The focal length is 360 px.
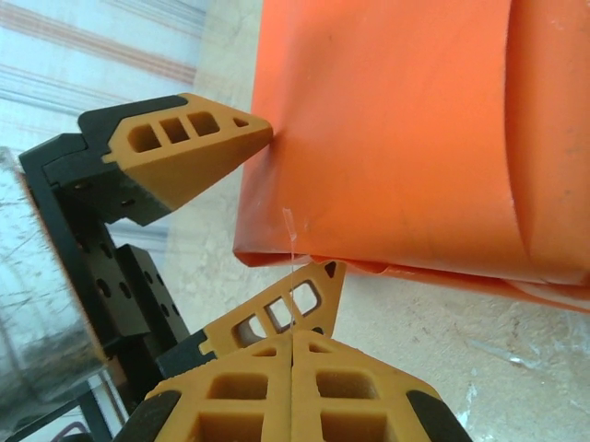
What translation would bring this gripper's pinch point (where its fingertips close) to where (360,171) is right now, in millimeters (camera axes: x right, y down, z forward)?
(17, -46, 1)

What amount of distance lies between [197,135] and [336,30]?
61mm

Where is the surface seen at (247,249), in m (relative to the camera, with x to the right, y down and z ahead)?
(-0.020, 0.013, 0.160)

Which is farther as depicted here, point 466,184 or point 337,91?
point 337,91

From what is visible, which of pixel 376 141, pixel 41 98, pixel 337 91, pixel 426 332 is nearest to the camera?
pixel 376 141

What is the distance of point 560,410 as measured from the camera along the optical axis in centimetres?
11.4

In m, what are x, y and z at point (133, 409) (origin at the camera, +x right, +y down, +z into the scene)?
(-0.047, 0.057, 0.107)

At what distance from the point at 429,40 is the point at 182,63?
67.0 centimetres

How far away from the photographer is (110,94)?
61.1 centimetres

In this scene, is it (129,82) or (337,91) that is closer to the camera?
(337,91)

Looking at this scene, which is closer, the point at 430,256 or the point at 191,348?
the point at 430,256

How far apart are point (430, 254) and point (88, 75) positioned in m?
0.68

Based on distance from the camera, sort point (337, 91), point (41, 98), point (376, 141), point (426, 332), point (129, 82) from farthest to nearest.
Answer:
1. point (129, 82)
2. point (41, 98)
3. point (426, 332)
4. point (337, 91)
5. point (376, 141)

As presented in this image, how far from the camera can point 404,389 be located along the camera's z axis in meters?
0.07

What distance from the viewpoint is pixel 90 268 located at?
11.0cm

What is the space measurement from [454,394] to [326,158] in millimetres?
110

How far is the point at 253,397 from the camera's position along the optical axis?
0.07 metres

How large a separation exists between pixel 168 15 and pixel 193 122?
62.0cm

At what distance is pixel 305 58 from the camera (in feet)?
0.44

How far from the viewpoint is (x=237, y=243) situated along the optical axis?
17.2cm

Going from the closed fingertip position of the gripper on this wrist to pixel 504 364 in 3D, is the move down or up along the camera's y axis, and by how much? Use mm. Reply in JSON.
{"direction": "down", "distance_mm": 19}

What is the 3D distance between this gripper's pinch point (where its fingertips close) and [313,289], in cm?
3.6

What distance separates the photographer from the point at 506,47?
0.06 m

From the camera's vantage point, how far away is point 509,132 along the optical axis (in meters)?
0.06

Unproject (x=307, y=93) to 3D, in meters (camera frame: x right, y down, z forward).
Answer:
(0.005, -0.045, 0.130)

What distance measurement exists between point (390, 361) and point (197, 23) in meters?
0.68

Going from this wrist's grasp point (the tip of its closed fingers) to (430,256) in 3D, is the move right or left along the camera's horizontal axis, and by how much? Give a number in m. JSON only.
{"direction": "right", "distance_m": 0.028}
